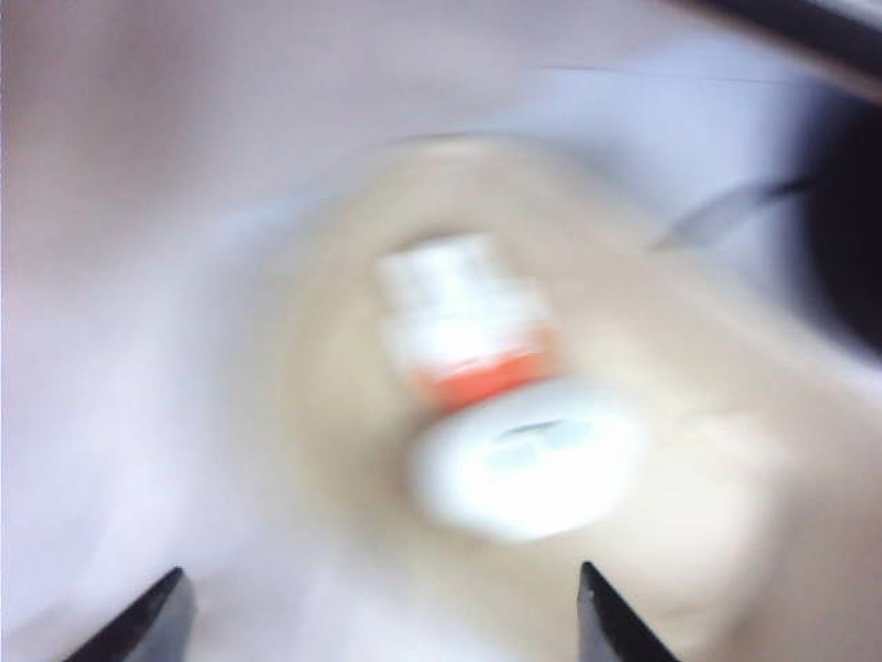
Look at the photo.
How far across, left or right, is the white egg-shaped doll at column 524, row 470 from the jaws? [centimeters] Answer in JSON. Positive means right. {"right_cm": 2.9}
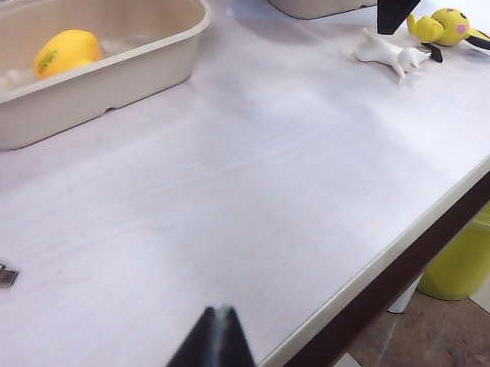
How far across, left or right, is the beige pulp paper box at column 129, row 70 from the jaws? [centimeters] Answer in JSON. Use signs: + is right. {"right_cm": -7.9}
